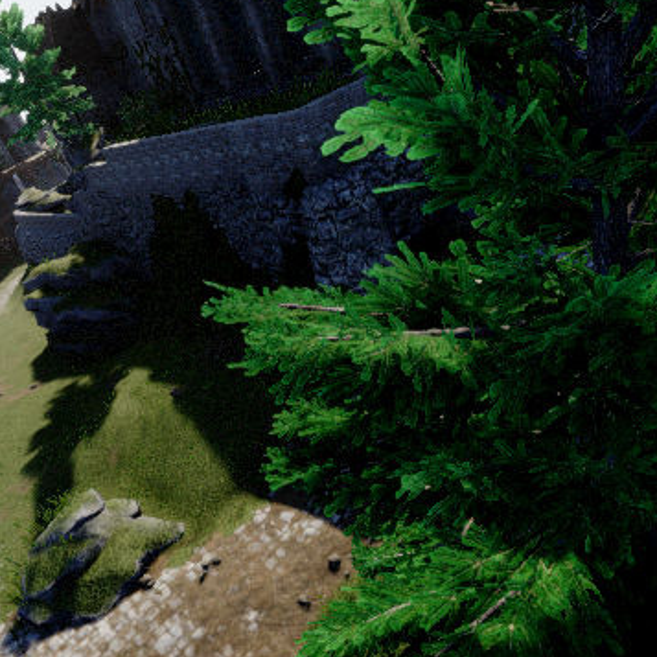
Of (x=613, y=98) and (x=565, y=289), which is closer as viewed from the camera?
(x=565, y=289)

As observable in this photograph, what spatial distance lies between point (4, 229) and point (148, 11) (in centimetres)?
3565

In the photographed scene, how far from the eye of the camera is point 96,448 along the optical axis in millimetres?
19969

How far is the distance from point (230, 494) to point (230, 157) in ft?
35.8

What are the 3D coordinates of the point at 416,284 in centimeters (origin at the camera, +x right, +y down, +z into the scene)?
(40, -18, 268)

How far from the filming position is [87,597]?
45.8 ft

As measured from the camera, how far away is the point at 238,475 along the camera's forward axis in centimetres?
1620

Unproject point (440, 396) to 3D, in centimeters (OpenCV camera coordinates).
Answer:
(43, 27, 220)

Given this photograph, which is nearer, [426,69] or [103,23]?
[426,69]

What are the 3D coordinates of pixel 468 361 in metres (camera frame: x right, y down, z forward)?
(0.53, 0.13, 2.21)

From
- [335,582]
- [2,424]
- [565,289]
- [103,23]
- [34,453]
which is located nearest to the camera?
[565,289]

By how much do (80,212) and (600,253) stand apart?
3431 centimetres

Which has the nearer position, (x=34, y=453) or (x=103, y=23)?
(x=34, y=453)

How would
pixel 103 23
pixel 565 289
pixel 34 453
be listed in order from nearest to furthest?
pixel 565 289 → pixel 34 453 → pixel 103 23

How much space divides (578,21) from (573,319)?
2371 millimetres

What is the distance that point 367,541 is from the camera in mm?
12104

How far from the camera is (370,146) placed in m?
1.95

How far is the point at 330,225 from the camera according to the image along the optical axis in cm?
1734

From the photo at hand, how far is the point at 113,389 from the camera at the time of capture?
75.5 ft

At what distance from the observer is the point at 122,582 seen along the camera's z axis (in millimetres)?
14064

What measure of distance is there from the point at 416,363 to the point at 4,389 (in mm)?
31432

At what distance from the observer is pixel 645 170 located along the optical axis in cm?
257

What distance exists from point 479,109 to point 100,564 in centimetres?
1555
